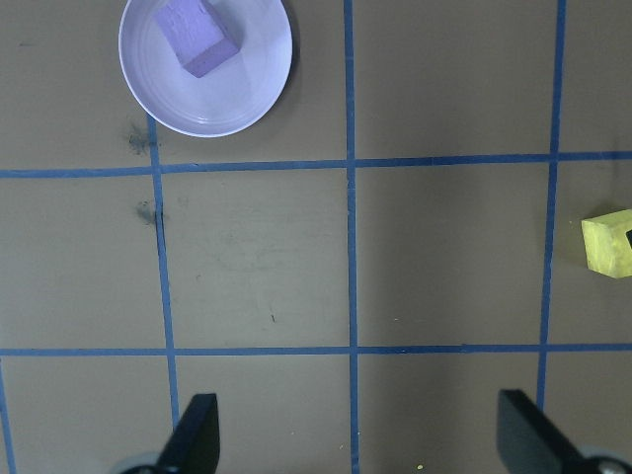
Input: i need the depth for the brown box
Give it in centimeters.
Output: No brown box visible.
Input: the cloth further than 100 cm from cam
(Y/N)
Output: No cloth in this image.
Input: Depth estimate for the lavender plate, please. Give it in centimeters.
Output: 54.3 cm.
